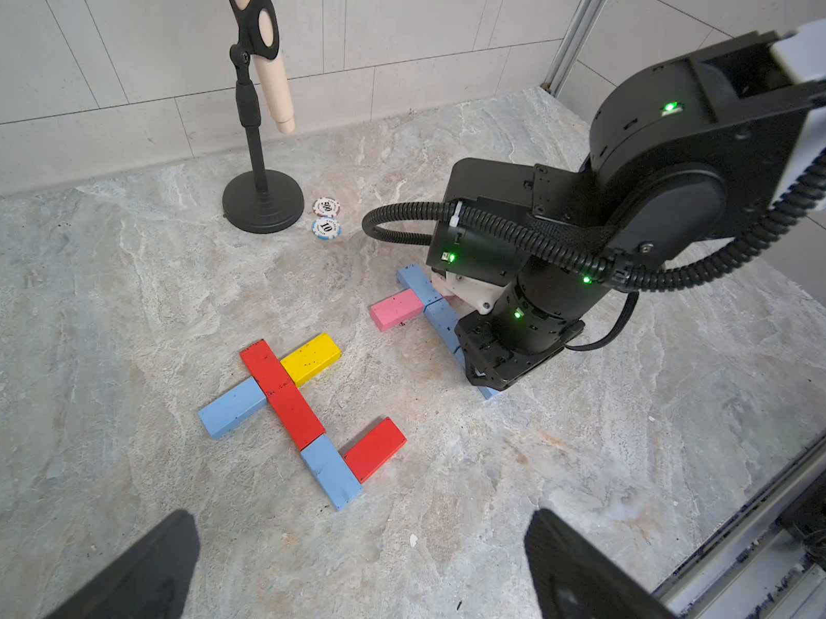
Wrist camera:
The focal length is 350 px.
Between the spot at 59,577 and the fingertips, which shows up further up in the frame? the fingertips
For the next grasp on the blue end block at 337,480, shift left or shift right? left
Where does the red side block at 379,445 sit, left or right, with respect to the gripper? right
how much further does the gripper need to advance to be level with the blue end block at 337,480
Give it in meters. about 0.159 meters
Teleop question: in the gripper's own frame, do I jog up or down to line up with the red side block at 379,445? down
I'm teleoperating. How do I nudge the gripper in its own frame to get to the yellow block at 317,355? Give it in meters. 0.050 meters left, then 0.112 meters down, then 0.260 meters forward
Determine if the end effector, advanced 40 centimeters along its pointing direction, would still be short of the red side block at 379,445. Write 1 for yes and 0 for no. 0
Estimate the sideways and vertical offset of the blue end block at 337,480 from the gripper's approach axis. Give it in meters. 0.023 meters left, then 0.175 meters down
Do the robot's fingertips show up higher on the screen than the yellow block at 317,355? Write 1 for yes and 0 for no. 0
